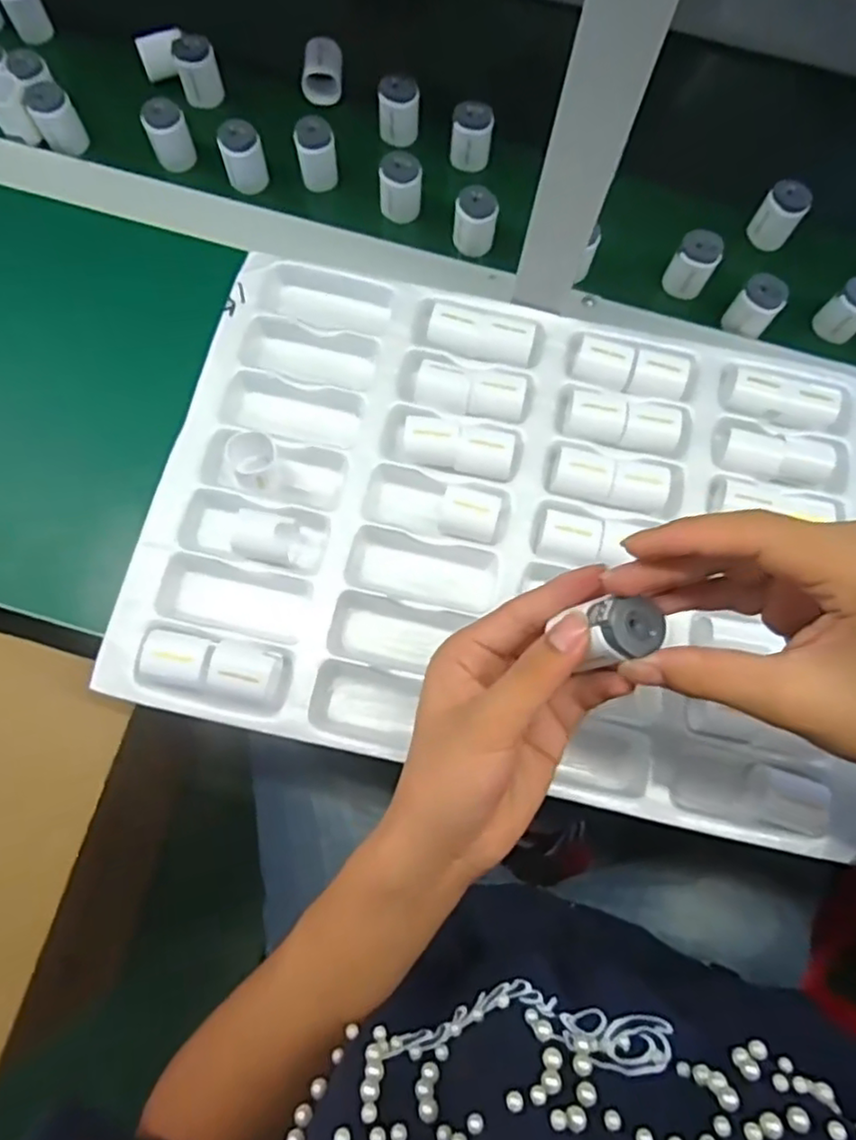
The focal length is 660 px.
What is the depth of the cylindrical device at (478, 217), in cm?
49.5
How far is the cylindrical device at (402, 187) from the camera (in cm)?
49.6
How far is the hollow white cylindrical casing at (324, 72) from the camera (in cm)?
52.7
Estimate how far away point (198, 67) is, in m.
0.51
